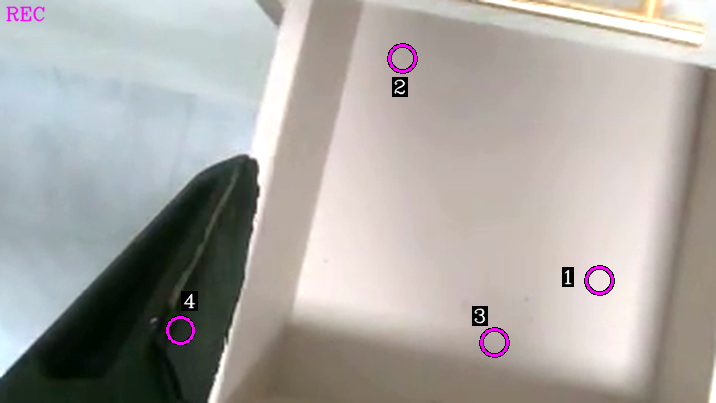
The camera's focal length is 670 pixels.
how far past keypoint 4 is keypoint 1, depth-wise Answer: ~17.5in
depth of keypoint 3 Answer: ~22.4in
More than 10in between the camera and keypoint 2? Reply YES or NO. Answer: YES
